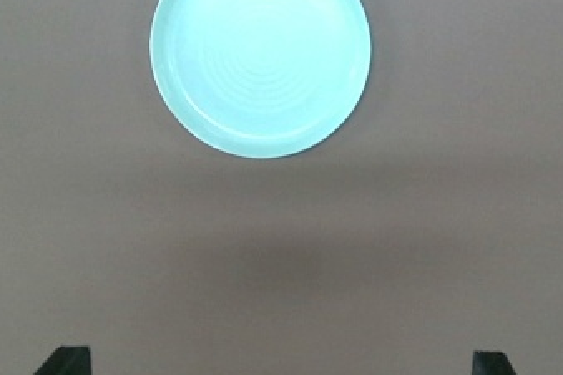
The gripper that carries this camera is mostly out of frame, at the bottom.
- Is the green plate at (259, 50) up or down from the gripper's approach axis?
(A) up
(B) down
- A
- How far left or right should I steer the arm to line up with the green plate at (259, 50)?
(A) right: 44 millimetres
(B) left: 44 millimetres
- B
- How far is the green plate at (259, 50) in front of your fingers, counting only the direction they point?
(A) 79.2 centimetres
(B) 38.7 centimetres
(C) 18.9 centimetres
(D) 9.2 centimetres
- B
